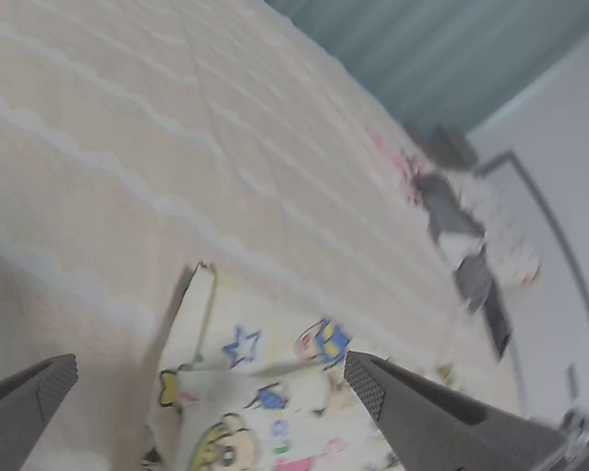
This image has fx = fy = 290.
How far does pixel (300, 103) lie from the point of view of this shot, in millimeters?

456 mm

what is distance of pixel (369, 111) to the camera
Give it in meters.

0.930 m

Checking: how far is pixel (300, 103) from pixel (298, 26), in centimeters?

103.1 cm

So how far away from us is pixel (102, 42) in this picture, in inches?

7.6 in

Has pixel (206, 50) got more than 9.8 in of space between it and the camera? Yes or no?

Yes

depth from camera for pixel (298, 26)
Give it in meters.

1.165 m

